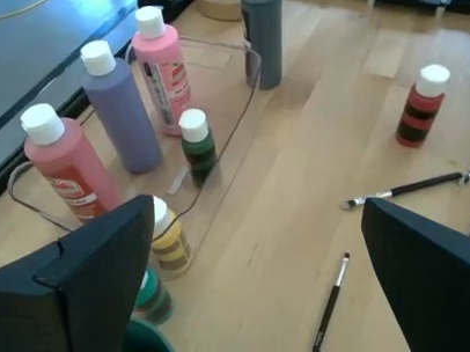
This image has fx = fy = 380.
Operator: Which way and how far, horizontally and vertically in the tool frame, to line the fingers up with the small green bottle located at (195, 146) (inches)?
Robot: left 1.5 in; down 2.8 in
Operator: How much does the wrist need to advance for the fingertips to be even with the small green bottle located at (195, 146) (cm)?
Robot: 25.5 cm
